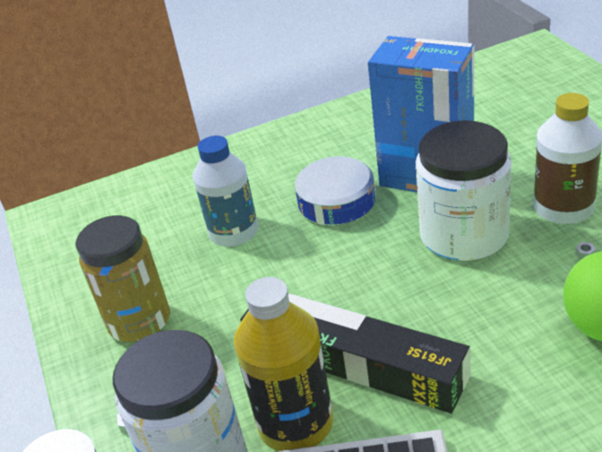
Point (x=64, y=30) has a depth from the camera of 1.867 m.
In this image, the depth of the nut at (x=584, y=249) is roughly 0.791 m.
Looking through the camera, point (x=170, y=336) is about 0.589 m away.
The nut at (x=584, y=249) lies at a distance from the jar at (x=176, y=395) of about 0.441 m.
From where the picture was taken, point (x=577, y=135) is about 0.769 m away.
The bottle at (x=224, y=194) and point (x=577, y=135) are 0.345 m apart.
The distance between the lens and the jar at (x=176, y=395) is 0.546 m.
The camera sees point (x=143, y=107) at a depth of 2.045 m.
